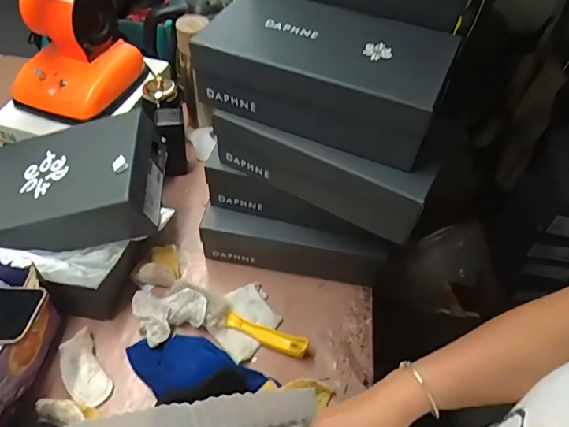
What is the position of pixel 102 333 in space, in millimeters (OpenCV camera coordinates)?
(-280, 184, 703)

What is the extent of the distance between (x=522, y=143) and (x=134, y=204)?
0.906 metres

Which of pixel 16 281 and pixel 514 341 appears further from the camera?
pixel 16 281

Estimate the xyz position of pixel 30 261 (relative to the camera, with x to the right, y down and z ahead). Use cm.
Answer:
(-33.4, 6.4, 59.6)

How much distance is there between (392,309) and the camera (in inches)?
41.25

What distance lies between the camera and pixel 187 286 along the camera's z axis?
0.719 meters

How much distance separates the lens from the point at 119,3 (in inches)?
42.14

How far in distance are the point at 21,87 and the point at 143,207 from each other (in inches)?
15.23

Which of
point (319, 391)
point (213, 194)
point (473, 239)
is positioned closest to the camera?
point (319, 391)

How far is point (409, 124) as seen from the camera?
501 mm

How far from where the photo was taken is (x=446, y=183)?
45.66 inches

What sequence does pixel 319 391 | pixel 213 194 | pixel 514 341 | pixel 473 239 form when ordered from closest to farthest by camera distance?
pixel 514 341, pixel 319 391, pixel 213 194, pixel 473 239

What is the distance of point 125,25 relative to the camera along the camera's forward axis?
968mm

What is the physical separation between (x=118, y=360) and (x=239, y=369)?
0.183 meters

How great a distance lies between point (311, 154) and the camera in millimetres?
573

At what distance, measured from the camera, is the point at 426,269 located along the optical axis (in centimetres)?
120.5

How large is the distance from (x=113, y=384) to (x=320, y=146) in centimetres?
44.1

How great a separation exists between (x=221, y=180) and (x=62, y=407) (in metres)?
0.371

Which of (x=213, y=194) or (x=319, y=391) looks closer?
(x=319, y=391)

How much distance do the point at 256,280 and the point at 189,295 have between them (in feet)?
0.433

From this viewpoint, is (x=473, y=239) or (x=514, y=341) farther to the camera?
(x=473, y=239)

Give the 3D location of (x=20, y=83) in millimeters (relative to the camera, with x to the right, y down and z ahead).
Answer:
(-480, -236, 810)

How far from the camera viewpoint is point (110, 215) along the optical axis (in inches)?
25.20
